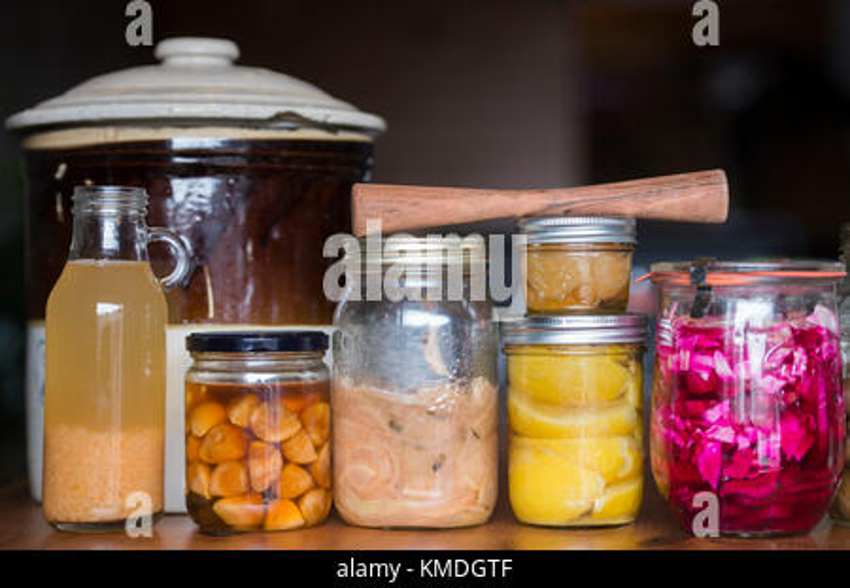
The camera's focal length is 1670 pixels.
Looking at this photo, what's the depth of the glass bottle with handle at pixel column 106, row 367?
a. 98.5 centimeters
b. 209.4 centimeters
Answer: a
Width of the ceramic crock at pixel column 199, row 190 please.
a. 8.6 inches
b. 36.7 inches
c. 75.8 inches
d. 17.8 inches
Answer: a
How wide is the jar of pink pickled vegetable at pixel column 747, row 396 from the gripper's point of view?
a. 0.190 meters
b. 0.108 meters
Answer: b
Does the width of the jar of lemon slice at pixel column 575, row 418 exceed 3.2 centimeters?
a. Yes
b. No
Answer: a
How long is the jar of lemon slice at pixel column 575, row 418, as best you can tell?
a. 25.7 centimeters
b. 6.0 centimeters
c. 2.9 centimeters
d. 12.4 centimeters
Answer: d
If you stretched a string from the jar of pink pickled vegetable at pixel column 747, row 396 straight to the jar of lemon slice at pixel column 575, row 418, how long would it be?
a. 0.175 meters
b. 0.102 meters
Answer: b
